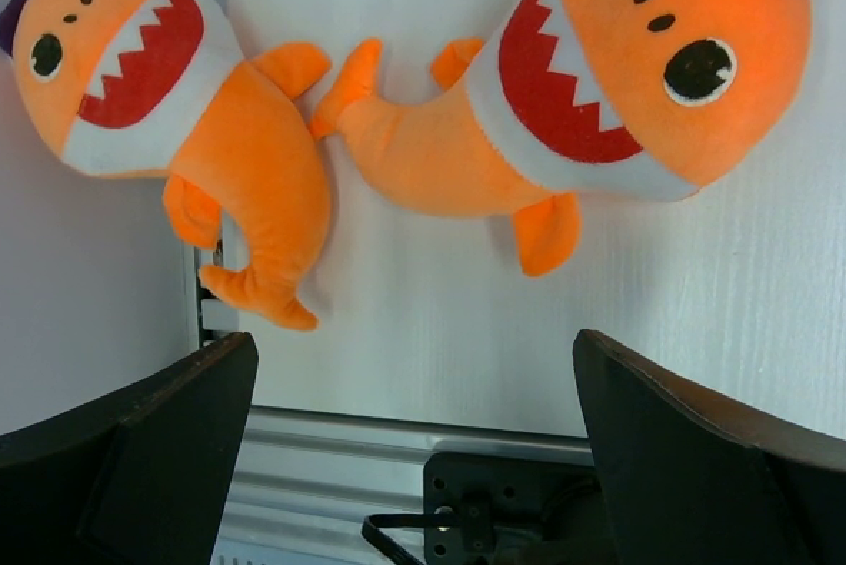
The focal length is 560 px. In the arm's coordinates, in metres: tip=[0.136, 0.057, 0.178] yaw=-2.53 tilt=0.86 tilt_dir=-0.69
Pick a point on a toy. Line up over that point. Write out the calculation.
Toy: pixel (139, 86)
Going straight down, the gripper lands at: (507, 292)
Gap right in the image ≈ -0.166 m
Gap up in the image ≈ 0.104 m
Image right, in the arm's axes = (cos(yaw), sin(yaw)) = (cos(-2.53), sin(-2.53)) = (-0.819, -0.574)
Image up, in the arm's axes = (-sin(yaw), cos(yaw)) = (0.574, -0.819)
Move = gap right · image right + gap up · image up = -0.166 · (-0.819, -0.574) + 0.104 · (0.574, -0.819) = (0.196, 0.010) m
Goal = tip + move = (0.136, 0.057) + (0.196, 0.010) = (0.332, 0.067) m
Length of the move = √(0.196² + 0.010²) = 0.196 m
Already lined up (within 0.02 m)? 0.196 ≥ 0.02, so no
